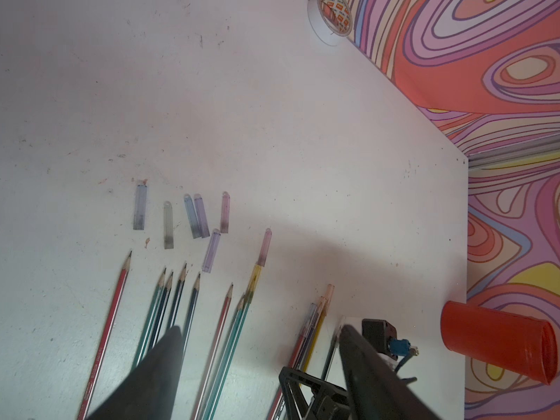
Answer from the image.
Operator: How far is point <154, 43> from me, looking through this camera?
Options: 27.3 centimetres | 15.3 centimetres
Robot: 27.3 centimetres
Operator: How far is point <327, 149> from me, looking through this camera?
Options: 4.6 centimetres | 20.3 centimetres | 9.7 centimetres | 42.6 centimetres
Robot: 42.6 centimetres
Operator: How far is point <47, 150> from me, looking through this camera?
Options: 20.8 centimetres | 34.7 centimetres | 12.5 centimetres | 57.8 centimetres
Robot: 20.8 centimetres
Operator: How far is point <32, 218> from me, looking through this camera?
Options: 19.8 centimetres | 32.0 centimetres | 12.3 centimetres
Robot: 19.8 centimetres
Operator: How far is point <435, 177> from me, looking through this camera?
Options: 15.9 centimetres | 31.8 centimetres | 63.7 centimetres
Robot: 63.7 centimetres
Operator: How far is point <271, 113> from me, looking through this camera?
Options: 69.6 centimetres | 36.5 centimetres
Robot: 36.5 centimetres
